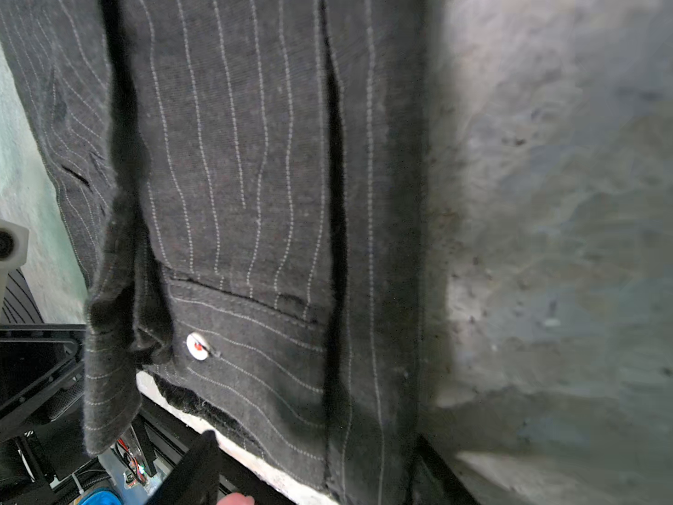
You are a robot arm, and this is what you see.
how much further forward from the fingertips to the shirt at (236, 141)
It's 2.2 centimetres.
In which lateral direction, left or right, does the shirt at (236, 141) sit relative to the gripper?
I'd say left.
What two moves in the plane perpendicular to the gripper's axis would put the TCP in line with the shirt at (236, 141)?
Move the gripper 1.7 centimetres to the left and 7.9 centimetres up.
